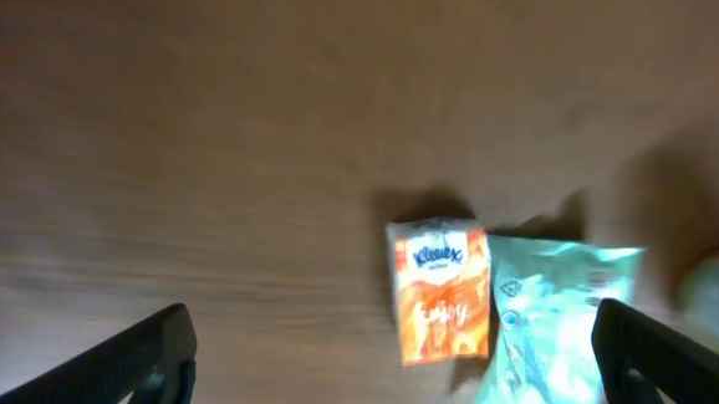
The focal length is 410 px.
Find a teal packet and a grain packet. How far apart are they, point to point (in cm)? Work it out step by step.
Teal packet: pixel (554, 275), depth: about 21.8 cm
Grain packet: pixel (438, 246), depth: about 20.9 cm
Offset across the image: about 6.6 cm
Depth offset = 21.8 - 20.9 = 0.9 cm
Straight-line distance = sqrt(offset across the image^2 + depth offset^2) = sqrt(6.6^2 + 0.9^2) = 6.7 cm
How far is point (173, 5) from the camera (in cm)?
19.9
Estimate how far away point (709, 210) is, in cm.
24.8
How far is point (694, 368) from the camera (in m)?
0.065
